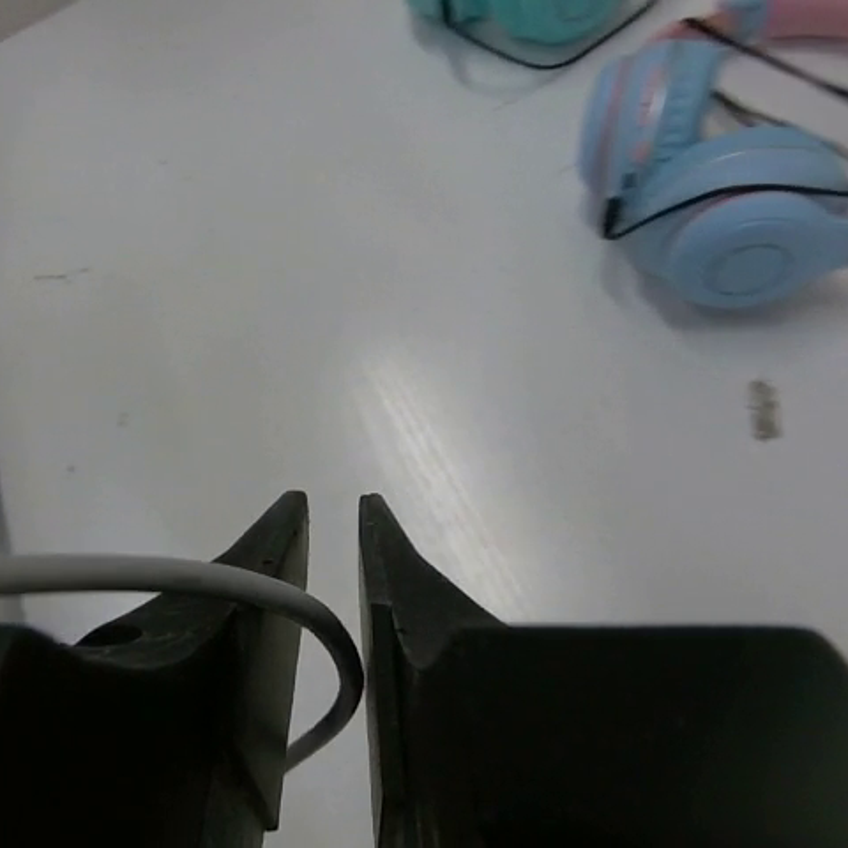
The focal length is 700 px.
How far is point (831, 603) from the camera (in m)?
0.289
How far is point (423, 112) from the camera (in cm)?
43.7
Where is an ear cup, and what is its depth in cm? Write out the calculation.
Pixel: (647, 105)
Opposite edges: (589, 102), (700, 132)
Apparent size = √((700 − 589)² + (132 − 102)²) = 115 px
Real size ≈ 5.4 cm
Depth = focal length × real size / apparent size = 700 × 5.4 / 115 = 32.9 cm
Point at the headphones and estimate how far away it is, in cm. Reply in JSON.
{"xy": [737, 216], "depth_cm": 28.7}
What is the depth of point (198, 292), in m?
0.424
